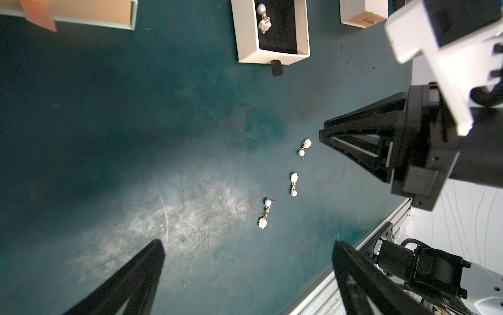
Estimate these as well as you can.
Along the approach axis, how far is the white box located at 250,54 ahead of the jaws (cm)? I'd say 11.8 centimeters.
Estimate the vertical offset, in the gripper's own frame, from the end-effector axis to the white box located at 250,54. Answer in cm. It's 9.1 centimeters up.
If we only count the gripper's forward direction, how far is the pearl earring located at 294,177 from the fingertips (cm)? Something like 13.5 centimeters.
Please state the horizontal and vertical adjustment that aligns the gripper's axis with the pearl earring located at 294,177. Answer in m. Shift 0.059 meters right and 0.046 meters down.
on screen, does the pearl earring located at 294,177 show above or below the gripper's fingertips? The pearl earring located at 294,177 appears above the gripper's fingertips in the picture.
